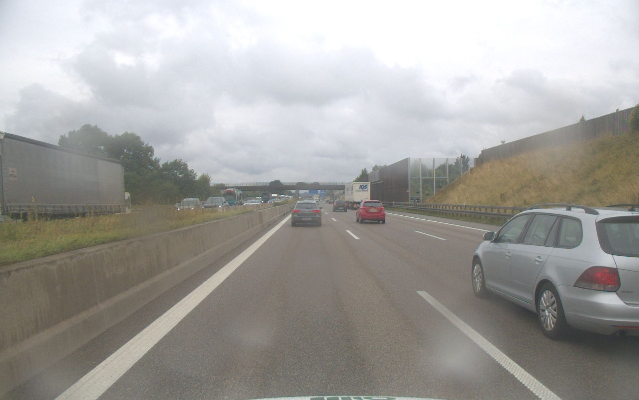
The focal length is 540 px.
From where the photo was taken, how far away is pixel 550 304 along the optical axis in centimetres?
621

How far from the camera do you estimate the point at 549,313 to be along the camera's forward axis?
20.6 ft

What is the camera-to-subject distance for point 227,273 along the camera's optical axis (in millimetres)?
11084

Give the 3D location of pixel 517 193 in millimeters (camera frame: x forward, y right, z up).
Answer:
(48069, 17261, 245)

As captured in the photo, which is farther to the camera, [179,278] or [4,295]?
[179,278]

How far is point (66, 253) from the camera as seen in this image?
593cm

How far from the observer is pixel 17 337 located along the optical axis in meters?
4.40

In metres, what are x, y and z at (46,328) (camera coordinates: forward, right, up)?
(4.91, -2.54, -1.14)

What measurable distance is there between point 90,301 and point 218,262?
23.1ft

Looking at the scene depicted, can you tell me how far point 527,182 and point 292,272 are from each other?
43.3 m

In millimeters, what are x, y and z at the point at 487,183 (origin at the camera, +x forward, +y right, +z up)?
(62074, 18737, 1484)

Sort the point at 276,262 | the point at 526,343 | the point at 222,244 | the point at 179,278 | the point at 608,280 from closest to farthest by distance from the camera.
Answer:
the point at 608,280
the point at 526,343
the point at 179,278
the point at 276,262
the point at 222,244

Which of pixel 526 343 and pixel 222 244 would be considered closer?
pixel 526 343

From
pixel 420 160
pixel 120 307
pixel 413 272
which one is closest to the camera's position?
pixel 120 307

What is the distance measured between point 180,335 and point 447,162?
75.4m

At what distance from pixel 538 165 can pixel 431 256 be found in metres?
42.2

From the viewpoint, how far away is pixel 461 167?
258ft

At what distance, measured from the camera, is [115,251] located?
6873mm

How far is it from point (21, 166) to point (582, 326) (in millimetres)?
21912

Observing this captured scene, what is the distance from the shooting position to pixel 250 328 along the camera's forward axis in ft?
20.7

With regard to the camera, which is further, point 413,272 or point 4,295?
point 413,272

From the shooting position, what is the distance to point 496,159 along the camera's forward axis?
72.7 meters

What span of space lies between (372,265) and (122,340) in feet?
24.7
